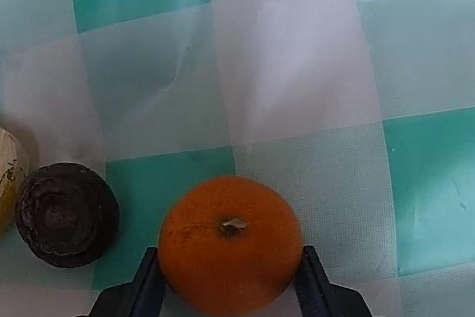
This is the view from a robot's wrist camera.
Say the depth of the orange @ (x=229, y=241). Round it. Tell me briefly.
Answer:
Close to 4 inches.
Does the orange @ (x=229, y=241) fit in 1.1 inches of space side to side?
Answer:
no
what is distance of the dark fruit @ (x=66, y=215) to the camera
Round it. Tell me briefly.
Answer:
About 5 inches from the camera.
